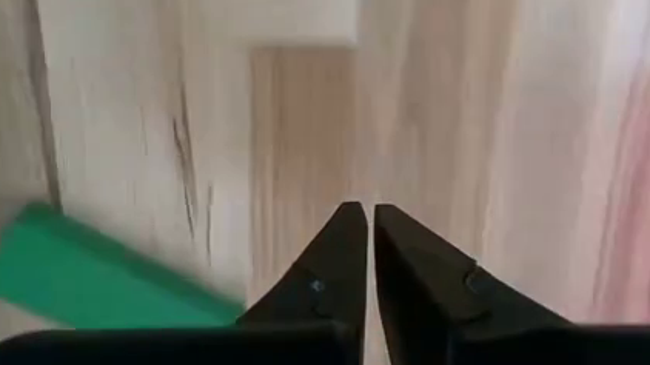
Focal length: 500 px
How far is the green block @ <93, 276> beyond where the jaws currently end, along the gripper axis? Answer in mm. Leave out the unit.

30

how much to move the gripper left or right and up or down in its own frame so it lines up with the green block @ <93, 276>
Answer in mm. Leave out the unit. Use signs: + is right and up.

[-83, -36]

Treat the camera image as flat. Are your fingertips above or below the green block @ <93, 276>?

above

